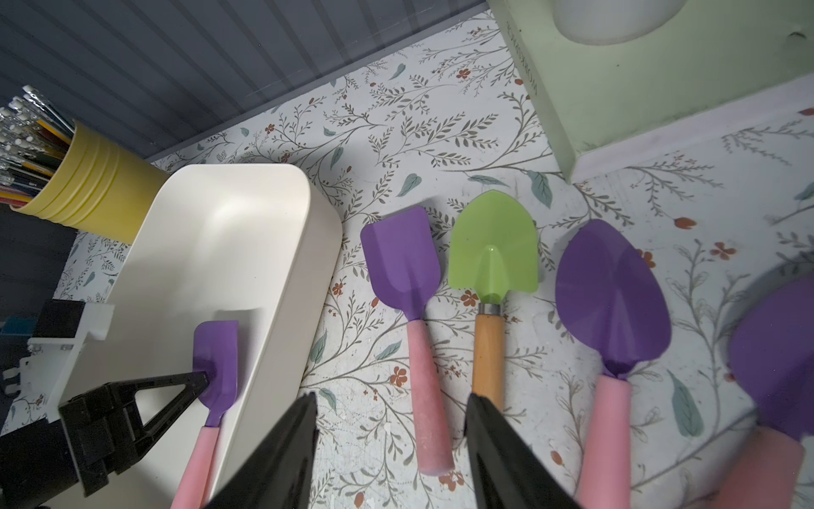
The green trowel: how far in front of the fingers, along the direction the hand points? No need to be exact. Tell me briefly. Something like 6 in.
What's the depth to the purple shovel at pixel (611, 306)? No need to be exact. Tell me briefly. 8 in or so.
side-to-side offset of the purple shovel at pixel (611, 306) from fingertips
No need to be exact. Tell me briefly. 6 in right, more or less.
